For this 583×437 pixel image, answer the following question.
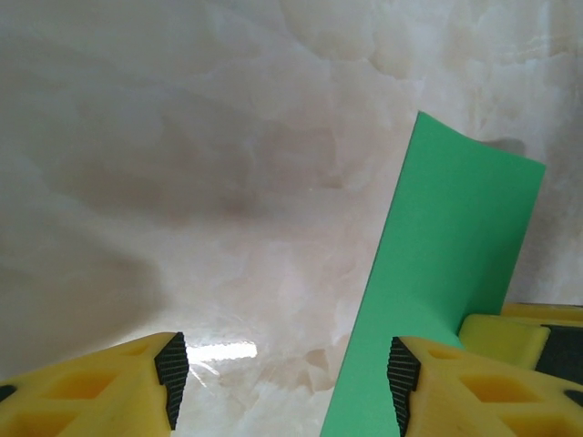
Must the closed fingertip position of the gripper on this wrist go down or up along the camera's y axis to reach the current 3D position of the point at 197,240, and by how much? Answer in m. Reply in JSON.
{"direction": "up", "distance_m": 0.029}

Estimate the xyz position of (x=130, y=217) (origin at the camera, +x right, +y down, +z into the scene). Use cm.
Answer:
(-4.1, -0.1, 9.4)

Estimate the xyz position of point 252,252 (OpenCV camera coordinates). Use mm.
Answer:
(-11, 10, 116)

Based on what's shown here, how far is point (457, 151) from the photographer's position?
0.526 feet

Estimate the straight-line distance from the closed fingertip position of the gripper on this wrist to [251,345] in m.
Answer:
0.03

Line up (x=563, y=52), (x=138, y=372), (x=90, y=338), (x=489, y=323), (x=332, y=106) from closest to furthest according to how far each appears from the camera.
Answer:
1. (x=138, y=372)
2. (x=90, y=338)
3. (x=332, y=106)
4. (x=489, y=323)
5. (x=563, y=52)

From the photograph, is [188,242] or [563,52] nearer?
[188,242]

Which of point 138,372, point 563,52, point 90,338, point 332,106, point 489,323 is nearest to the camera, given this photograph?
point 138,372

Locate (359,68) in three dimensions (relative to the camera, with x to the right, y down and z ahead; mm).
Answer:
(25, -52, 121)

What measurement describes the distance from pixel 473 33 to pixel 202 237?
0.453ft

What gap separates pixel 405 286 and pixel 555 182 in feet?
0.45

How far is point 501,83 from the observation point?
0.544 ft

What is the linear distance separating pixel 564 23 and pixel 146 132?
21.4cm

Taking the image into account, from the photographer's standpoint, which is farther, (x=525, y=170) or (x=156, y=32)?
(x=525, y=170)

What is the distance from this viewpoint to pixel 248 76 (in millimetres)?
102

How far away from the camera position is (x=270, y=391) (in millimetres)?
134

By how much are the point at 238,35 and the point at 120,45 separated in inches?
1.21

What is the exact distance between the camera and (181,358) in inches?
3.59

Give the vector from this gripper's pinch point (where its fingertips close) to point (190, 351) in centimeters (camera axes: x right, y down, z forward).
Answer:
(-3.1, 0.7, 1.9)

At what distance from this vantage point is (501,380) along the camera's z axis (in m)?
0.07

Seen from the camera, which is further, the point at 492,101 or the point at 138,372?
the point at 492,101

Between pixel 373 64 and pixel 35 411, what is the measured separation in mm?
130

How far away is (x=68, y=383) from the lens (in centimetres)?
6.9

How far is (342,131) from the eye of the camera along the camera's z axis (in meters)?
0.12

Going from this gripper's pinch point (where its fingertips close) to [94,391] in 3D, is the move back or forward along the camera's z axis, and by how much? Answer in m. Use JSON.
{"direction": "back", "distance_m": 0.020}

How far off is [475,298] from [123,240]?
18.5cm

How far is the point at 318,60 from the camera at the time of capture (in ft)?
0.37
